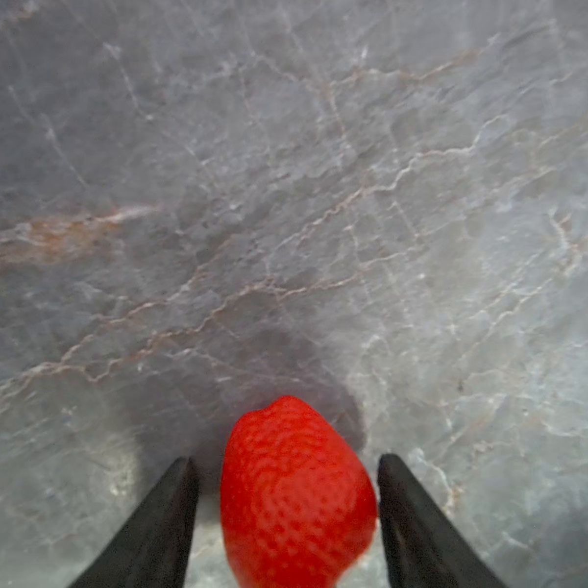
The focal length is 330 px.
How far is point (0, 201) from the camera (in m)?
0.084
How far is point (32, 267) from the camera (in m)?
0.087
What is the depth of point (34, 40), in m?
0.082
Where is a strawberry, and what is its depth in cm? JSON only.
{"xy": [298, 497], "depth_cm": 7.3}
